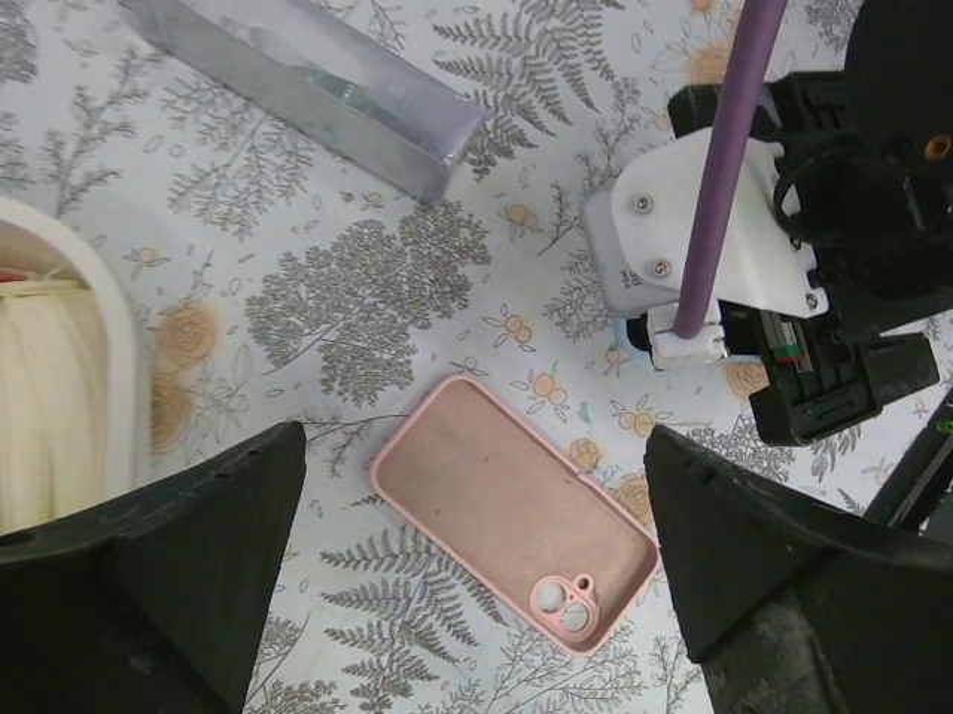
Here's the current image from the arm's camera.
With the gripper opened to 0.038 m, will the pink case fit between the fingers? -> No.
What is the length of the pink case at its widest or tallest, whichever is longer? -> It measures roughly 0.152 m.
